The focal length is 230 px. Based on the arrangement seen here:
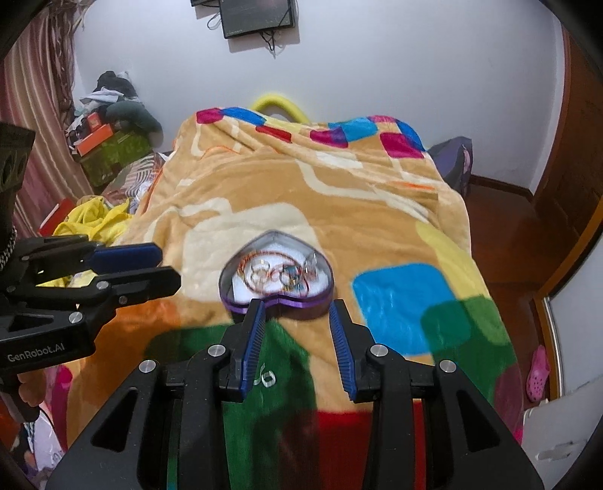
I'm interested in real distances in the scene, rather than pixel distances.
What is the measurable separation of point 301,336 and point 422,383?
13.2 centimetres

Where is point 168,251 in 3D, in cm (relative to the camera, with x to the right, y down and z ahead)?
(-16.6, 0.3, 27.8)

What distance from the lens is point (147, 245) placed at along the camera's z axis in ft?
0.458

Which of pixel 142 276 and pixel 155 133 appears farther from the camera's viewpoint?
pixel 155 133

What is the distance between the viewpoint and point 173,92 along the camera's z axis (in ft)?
3.838

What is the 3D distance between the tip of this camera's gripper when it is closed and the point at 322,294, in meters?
0.062

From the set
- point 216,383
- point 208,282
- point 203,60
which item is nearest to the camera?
point 216,383

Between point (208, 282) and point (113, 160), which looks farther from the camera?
point (113, 160)

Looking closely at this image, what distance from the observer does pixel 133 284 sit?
10.2 cm

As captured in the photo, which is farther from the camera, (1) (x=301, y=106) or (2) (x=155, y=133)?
(2) (x=155, y=133)

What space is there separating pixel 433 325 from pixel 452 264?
0.092m

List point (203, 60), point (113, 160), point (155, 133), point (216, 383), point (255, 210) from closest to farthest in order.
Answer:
1. point (216, 383)
2. point (255, 210)
3. point (203, 60)
4. point (113, 160)
5. point (155, 133)

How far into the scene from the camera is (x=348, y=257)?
9.69 inches

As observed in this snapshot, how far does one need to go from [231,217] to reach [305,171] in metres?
0.135

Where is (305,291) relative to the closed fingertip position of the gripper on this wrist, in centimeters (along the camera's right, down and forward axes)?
(0.9, -0.2, 6.0)

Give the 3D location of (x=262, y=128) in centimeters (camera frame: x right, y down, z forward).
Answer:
(-8.7, -34.3, 59.7)

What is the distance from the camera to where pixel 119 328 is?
170 mm

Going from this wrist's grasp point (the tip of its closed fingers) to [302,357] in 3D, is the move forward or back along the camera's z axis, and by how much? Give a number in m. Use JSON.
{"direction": "forward", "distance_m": 0.035}

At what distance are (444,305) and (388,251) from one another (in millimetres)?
86

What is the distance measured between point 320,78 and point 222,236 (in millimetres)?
1227

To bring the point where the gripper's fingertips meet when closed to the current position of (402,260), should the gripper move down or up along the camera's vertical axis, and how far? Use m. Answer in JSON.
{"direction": "up", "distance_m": 0.024}

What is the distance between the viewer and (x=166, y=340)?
18.7 centimetres

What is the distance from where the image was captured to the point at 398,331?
0.177m

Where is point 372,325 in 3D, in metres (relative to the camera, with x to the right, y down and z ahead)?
(0.069, 0.066, 0.187)

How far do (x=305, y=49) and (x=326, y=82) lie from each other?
0.769ft

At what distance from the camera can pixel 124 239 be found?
0.337 meters

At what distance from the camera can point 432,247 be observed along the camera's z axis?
0.785ft
